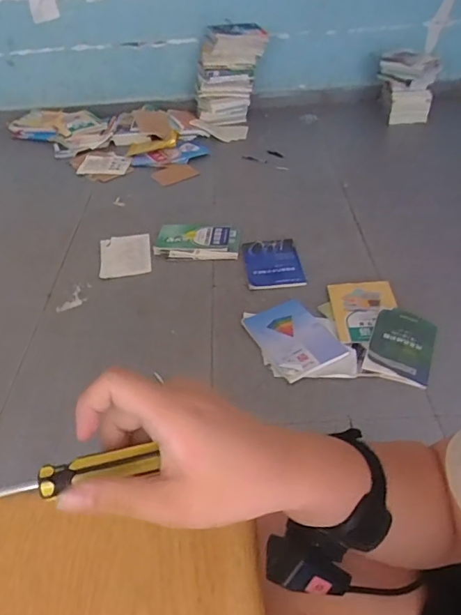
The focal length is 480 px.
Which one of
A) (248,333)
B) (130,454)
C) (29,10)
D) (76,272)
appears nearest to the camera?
(130,454)

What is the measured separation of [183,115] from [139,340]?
1294mm

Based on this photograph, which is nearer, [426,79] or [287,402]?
[287,402]

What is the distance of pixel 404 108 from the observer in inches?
81.37

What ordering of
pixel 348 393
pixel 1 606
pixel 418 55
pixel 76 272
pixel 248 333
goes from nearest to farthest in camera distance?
pixel 1 606 < pixel 348 393 < pixel 248 333 < pixel 76 272 < pixel 418 55

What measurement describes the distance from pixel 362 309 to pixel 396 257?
0.878ft

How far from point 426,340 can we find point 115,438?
47.55 inches

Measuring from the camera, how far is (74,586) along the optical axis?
0.330 meters

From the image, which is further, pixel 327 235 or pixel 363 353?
pixel 327 235

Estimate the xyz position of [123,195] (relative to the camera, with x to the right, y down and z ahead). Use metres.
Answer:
(-0.445, -0.465, 1.998)

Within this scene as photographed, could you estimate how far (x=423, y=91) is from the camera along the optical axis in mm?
2007

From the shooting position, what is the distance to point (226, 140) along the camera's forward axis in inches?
90.15

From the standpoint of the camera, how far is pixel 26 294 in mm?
1541

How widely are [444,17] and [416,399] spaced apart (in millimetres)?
1518

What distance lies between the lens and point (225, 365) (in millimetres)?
1346

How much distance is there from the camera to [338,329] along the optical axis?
140.5 centimetres

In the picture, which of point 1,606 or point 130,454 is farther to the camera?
point 1,606

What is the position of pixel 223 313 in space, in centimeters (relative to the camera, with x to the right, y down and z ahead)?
(-2.3, 1.8, 149.5)

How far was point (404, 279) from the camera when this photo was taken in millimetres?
1517

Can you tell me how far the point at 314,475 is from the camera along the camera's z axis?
0.301 metres

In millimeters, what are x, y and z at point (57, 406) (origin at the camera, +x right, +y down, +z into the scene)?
(-535, 305, 1484)

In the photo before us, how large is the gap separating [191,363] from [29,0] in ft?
6.634

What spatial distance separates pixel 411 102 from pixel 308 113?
455 mm
